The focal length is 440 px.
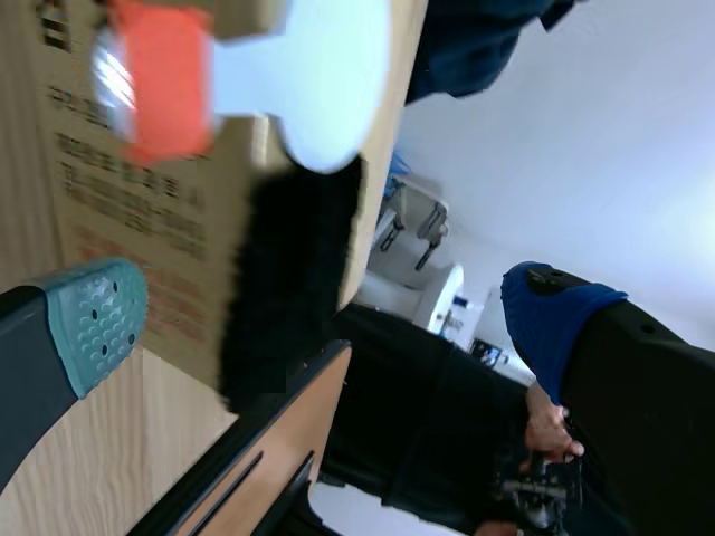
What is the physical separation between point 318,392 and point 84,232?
529mm

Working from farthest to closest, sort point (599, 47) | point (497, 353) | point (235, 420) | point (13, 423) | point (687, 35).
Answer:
1. point (497, 353)
2. point (599, 47)
3. point (687, 35)
4. point (235, 420)
5. point (13, 423)

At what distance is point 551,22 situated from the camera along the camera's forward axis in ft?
1.84

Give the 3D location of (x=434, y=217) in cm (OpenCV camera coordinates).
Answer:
(35.9, -24.9, 226.1)

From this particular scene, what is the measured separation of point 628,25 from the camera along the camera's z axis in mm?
1009

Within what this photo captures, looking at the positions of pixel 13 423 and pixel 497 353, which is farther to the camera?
pixel 497 353

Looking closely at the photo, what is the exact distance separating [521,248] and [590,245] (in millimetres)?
428

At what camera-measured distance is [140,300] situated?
0.10 m

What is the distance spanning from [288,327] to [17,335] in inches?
4.33

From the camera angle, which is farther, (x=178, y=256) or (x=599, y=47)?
(x=599, y=47)

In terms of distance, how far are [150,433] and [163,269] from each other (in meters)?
0.21

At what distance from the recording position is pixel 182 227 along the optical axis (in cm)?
14.8

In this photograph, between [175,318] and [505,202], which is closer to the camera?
[175,318]

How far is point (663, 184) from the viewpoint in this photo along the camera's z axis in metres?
1.41

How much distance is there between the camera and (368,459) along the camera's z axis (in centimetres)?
86.0

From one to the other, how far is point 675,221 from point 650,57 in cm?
73.3

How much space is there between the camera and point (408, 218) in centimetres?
250.0

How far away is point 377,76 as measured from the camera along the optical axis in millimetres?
171

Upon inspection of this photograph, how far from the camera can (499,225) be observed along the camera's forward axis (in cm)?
225.2

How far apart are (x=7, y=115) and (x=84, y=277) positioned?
0.12 metres

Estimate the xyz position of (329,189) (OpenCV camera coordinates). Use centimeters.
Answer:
(-1.3, -2.9, 16.6)

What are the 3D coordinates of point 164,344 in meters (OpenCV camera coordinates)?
(-0.083, 0.033, 0.181)

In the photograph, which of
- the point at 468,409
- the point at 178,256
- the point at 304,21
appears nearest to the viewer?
the point at 304,21
